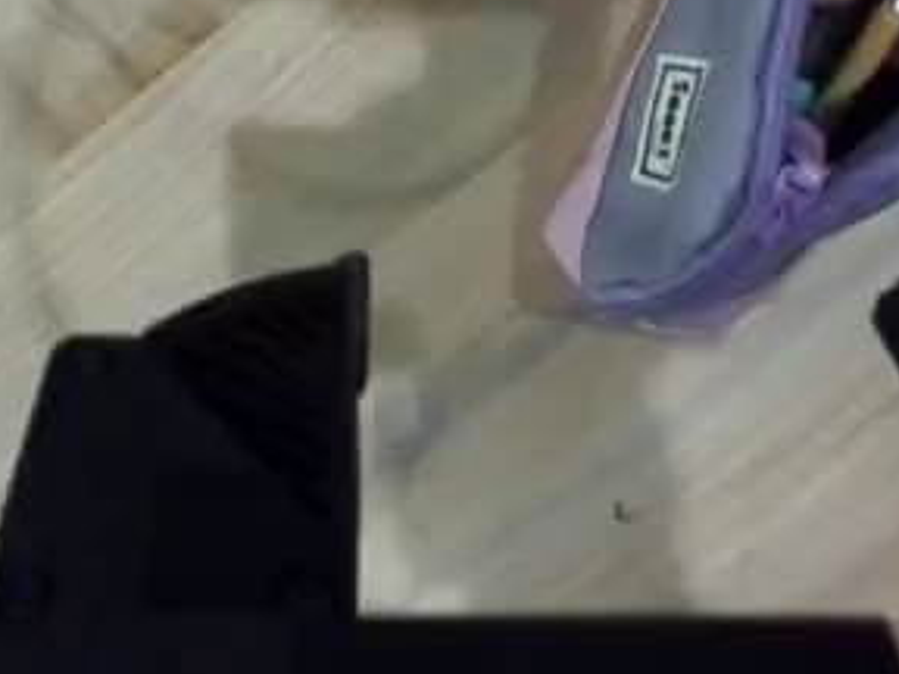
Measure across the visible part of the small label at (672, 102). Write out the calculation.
Actual size ≈ 3.8 cm
Edges: (653, 184), (684, 57)
Size in the image = sqrt((684 - 653)^2 + (184 - 57)^2) = 131 px
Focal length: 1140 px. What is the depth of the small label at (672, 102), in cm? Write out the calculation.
Depth = focal length * actual size / size in the image = 1140 * 3.8 / 131 = 33.1 cm
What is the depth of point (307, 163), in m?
0.39
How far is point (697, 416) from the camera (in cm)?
40.7
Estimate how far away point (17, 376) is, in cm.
39.9
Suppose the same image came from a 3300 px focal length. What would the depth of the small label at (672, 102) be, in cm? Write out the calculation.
Depth = focal length * actual size / size in the image = 3300 * 3.8 / 131 = 95.7 cm
